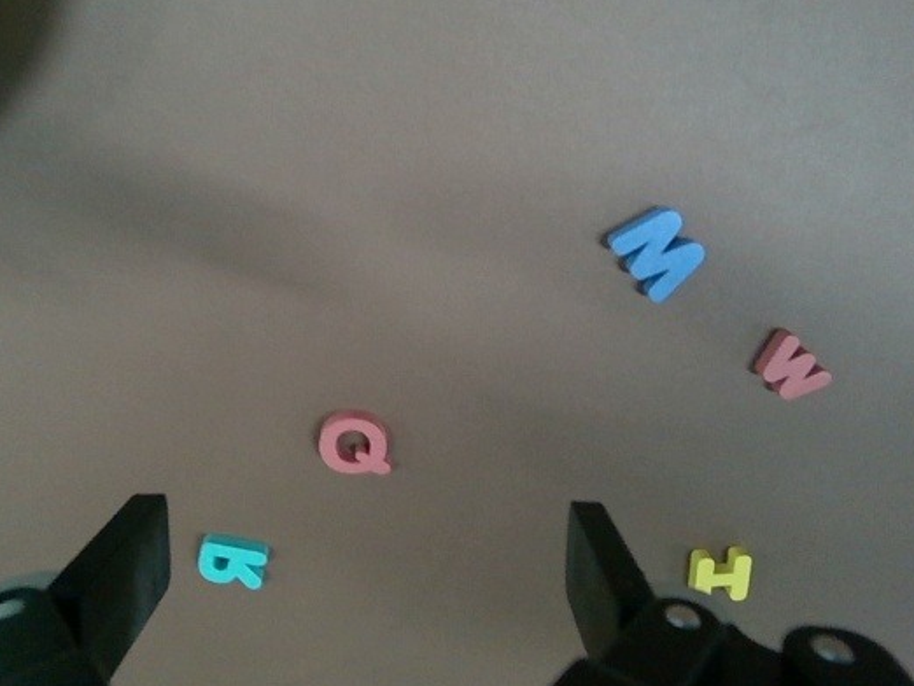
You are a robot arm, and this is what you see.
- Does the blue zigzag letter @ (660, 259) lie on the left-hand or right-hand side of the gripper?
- right
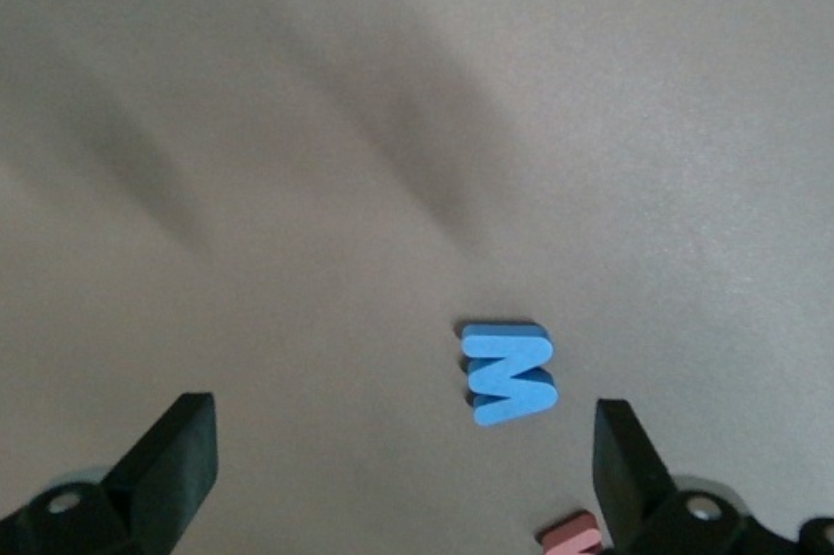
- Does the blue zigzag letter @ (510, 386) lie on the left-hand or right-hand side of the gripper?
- right
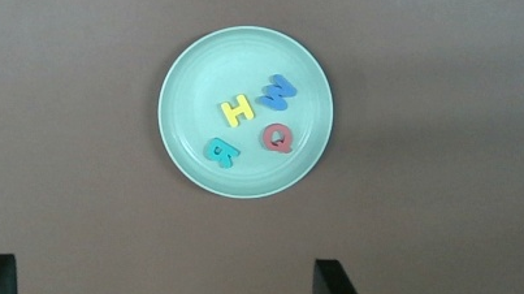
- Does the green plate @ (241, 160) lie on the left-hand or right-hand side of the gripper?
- right
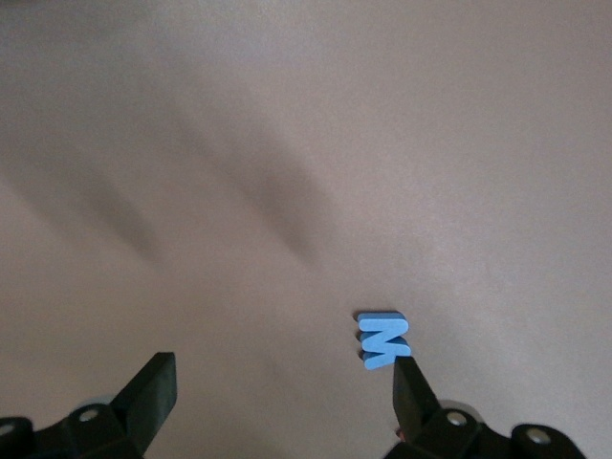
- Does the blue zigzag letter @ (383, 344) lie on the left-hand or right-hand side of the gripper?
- right
